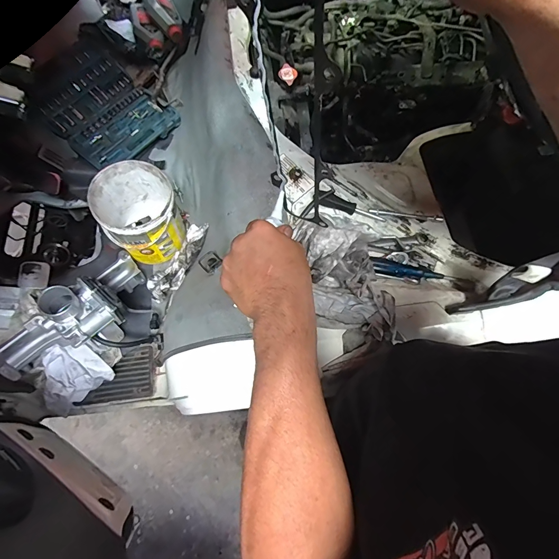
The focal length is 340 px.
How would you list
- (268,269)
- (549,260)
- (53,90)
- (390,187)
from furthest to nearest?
1. (53,90)
2. (390,187)
3. (549,260)
4. (268,269)

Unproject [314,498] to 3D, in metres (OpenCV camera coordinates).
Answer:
(0.025, 0.156, 0.241)

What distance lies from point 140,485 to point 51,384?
71.5cm

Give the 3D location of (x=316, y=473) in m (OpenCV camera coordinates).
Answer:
(0.028, 0.144, 0.250)

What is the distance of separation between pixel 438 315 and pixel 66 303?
0.69 meters

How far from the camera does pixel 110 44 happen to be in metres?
1.17

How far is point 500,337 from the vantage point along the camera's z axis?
0.54 m

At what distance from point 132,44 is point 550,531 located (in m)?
1.54

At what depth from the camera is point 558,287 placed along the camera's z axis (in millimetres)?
495

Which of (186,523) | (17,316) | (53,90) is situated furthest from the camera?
(186,523)

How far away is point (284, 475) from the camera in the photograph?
247 millimetres

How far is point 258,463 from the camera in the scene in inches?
10.19

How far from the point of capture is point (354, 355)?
532 millimetres

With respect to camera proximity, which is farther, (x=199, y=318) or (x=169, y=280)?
(x=169, y=280)

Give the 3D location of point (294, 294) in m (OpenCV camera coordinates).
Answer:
(0.013, 0.013, 0.303)

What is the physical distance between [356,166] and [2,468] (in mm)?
757

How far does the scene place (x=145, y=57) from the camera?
1178 millimetres

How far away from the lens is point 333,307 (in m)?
0.56

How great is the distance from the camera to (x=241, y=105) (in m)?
0.73

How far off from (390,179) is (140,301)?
0.66 metres

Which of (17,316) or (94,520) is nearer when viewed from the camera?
(94,520)

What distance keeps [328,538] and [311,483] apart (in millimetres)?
35
